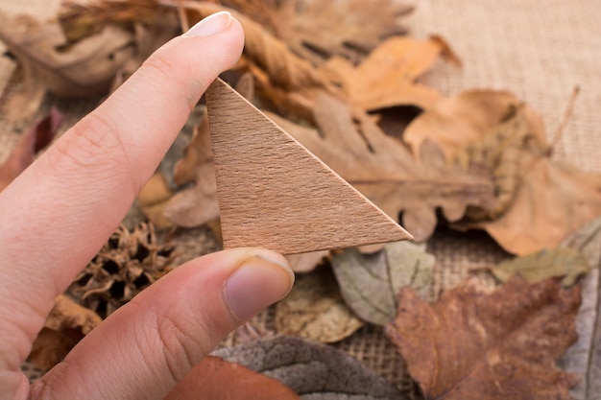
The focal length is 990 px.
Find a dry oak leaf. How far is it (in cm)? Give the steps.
Location: (390, 168)
Opposite edges: (269, 114), (488, 206)
Apparent span = sqrt((488 - 269)^2 + (206 - 114)^2) = 238 px
True span ≈ 7.9 cm
Distance = focal length * true span / apparent span = 990 * 7.9 / 238 = 32.9 cm
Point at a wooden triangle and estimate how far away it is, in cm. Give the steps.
Location: (283, 186)
Opposite edges: (208, 123), (370, 244)
Apparent span = sqrt((370 - 208)^2 + (244 - 123)^2) = 202 px
True span ≈ 5.0 cm
Distance = focal length * true span / apparent span = 990 * 5.0 / 202 = 24.5 cm
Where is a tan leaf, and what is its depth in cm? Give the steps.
Location: (316, 310)
Opposite edges: (281, 300), (362, 324)
Apparent span = sqrt((362 - 281)^2 + (324 - 300)^2) = 84 px
True span ≈ 2.6 cm
Distance = focal length * true span / apparent span = 990 * 2.6 / 84 = 30.6 cm
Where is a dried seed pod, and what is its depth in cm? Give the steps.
Location: (122, 269)
Opposite edges: (80, 302), (169, 244)
Apparent span = sqrt((169 - 80)^2 + (302 - 244)^2) = 106 px
True span ≈ 3.2 cm
Distance = focal length * true span / apparent span = 990 * 3.2 / 106 = 29.9 cm
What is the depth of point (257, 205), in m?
0.25
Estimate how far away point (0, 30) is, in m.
0.35
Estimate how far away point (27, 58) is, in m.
0.36
